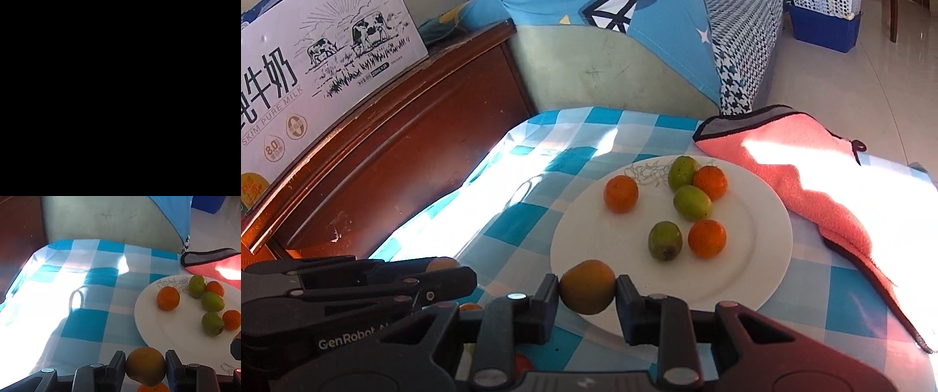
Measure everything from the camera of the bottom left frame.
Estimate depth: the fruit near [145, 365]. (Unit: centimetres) 13.0
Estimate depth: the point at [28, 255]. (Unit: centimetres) 41.3
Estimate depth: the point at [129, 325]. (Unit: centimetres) 29.8
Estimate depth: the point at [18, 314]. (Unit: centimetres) 31.4
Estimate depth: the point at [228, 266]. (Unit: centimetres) 39.1
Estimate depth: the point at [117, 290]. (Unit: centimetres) 35.7
